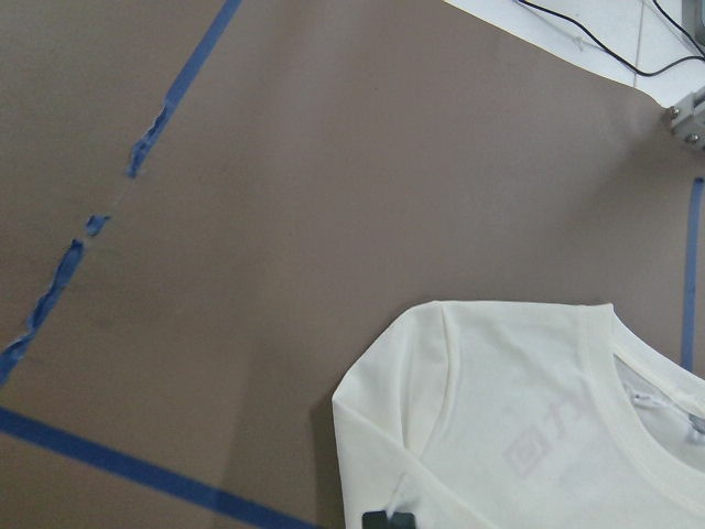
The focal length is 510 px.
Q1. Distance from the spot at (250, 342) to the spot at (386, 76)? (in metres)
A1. Around 0.223 metres, point to point.

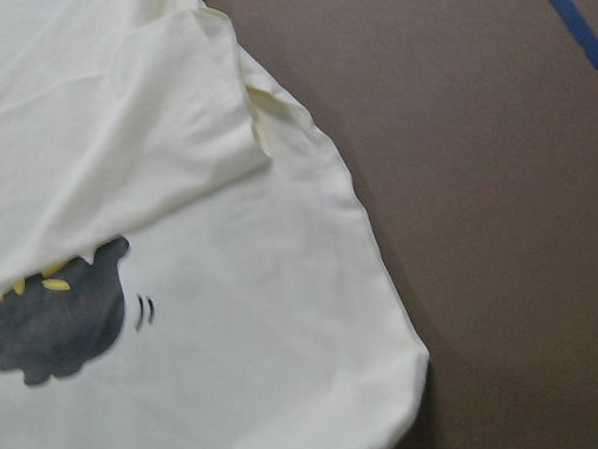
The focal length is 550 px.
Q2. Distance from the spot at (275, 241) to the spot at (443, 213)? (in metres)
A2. Around 0.100 metres, point to point.

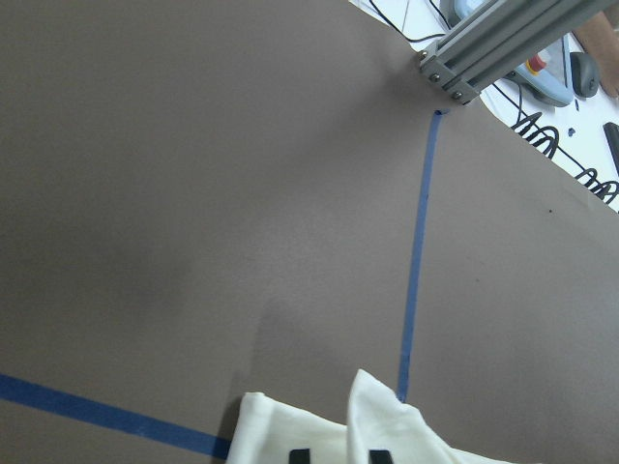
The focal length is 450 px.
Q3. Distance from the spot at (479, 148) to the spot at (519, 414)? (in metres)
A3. Around 0.260 metres, point to point.

